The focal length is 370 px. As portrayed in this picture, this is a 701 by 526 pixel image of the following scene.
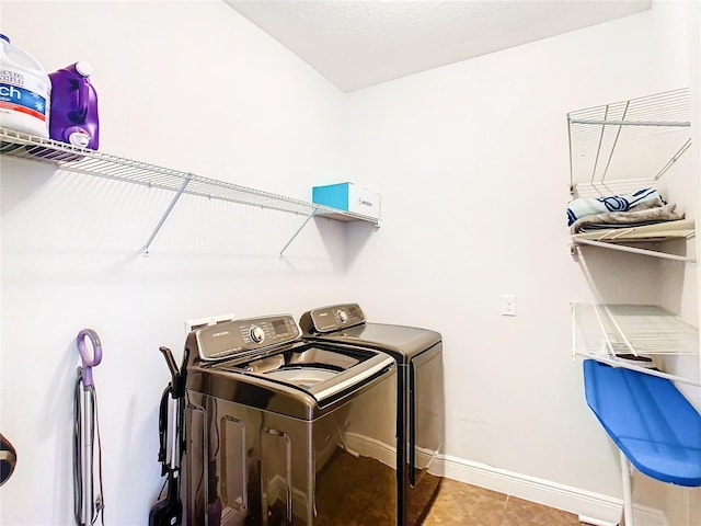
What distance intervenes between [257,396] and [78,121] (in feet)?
3.12

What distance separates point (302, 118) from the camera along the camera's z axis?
232 centimetres

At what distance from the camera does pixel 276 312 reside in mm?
2066

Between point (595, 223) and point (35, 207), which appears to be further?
point (595, 223)

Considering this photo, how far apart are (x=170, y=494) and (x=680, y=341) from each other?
6.04 ft

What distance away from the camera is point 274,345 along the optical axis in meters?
1.63

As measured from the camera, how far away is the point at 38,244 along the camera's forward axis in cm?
114

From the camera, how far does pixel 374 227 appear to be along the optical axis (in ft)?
8.45

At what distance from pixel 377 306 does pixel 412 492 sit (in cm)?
114

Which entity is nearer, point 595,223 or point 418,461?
point 595,223

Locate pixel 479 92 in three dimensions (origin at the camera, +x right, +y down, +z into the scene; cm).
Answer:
(78, -103, 225)

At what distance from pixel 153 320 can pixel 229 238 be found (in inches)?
20.3

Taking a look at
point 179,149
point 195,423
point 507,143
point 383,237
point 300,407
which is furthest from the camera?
point 383,237

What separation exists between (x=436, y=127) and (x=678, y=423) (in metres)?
1.89

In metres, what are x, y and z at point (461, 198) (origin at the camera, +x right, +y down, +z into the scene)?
(0.68, -0.39, 2.27)

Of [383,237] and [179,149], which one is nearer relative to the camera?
[179,149]

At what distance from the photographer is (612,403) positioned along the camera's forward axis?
4.28ft

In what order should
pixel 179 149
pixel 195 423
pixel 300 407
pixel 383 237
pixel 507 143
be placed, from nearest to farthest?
pixel 300 407
pixel 195 423
pixel 179 149
pixel 507 143
pixel 383 237

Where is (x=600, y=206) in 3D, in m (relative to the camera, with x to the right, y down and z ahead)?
(1.02, -0.23, 1.51)

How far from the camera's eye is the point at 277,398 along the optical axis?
43.7 inches

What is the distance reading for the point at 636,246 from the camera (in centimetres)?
185

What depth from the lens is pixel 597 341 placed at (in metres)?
1.46

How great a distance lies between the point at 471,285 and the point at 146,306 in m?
1.71
